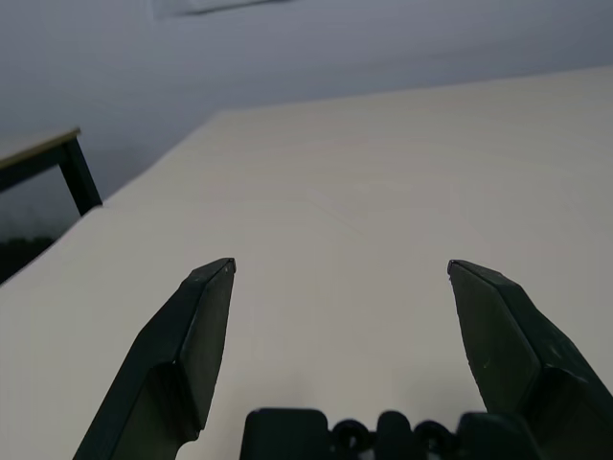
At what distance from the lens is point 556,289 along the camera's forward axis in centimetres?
22.3

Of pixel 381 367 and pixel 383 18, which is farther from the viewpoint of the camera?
pixel 383 18

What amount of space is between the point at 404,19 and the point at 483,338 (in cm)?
93.5

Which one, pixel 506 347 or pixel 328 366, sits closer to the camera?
pixel 506 347

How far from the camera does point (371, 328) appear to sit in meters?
0.22

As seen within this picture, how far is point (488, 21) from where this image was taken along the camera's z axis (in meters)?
0.82

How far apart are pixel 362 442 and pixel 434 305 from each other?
18.0 centimetres

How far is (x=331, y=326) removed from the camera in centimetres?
22.4

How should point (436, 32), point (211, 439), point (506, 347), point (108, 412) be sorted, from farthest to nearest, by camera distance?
point (436, 32) > point (211, 439) > point (506, 347) > point (108, 412)

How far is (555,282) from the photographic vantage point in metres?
0.23

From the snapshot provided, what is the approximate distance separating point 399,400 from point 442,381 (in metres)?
0.02

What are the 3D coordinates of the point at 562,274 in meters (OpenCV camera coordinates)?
(0.160, 0.026, 0.234)

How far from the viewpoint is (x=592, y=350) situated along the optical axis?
0.18m

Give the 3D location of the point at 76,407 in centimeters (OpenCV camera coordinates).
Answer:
(-12.1, 9.2, 19.7)

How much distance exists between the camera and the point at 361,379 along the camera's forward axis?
0.19 metres

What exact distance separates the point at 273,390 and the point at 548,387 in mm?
141

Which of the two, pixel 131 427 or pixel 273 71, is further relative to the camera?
pixel 273 71

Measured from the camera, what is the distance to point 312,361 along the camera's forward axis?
0.20 m

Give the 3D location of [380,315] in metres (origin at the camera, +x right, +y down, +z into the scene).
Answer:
(0.044, 0.049, 0.226)

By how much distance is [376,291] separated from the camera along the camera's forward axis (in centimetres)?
24.6

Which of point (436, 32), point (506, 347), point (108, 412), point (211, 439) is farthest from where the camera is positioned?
point (436, 32)

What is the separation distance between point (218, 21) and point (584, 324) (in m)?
1.03

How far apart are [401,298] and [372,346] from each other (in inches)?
1.74
